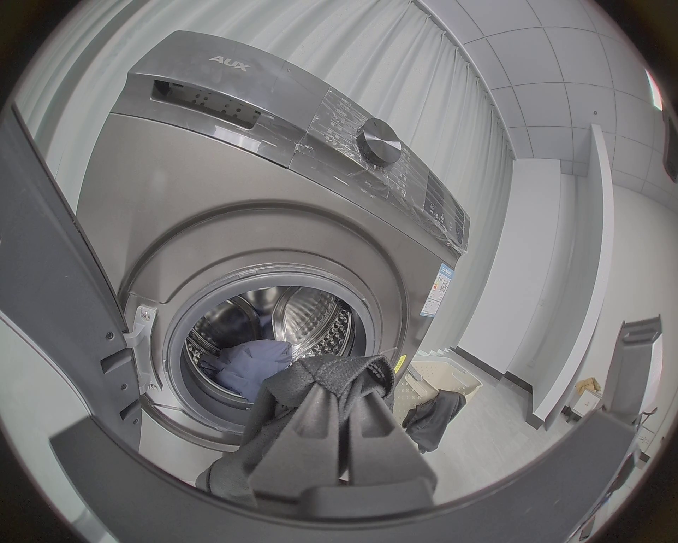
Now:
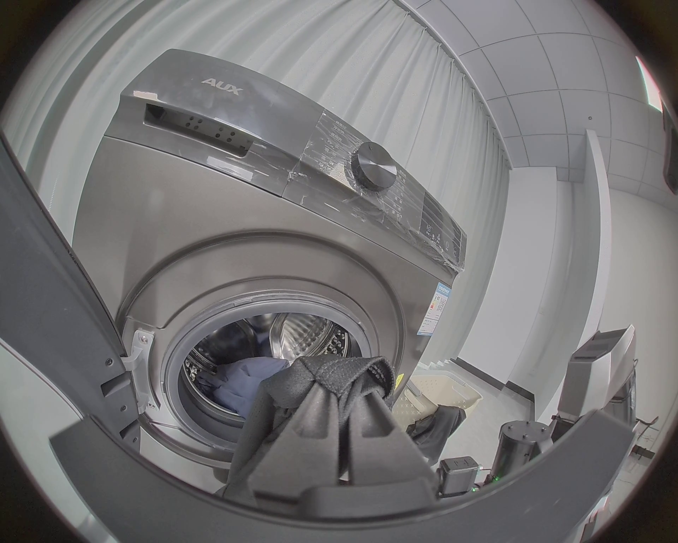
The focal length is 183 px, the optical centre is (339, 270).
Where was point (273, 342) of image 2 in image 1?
[276, 325]
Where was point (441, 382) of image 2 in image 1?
[441, 368]
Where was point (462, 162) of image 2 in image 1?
[465, 150]
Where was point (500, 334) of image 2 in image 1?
[500, 324]
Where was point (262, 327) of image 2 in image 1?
[265, 311]
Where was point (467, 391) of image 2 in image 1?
[466, 379]
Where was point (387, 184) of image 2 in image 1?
[392, 159]
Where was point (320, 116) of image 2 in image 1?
[326, 93]
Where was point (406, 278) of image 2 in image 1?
[410, 256]
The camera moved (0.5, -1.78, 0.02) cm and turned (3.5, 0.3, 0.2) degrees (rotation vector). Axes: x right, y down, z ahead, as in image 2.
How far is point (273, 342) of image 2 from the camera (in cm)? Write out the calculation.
In image 1: (276, 325)
Lens distortion: small
With the camera's turn undone = (276, 325) rotated by (-3.5, -0.3, -0.2) degrees = (274, 338)
Disparity in y = 338 - 342 = -4 px, too small to triangulate
Depth: about 49.9 cm
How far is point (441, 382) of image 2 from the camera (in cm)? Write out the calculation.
In image 1: (441, 368)
Lens distortion: too large to triangulate
Depth: about 79.0 cm
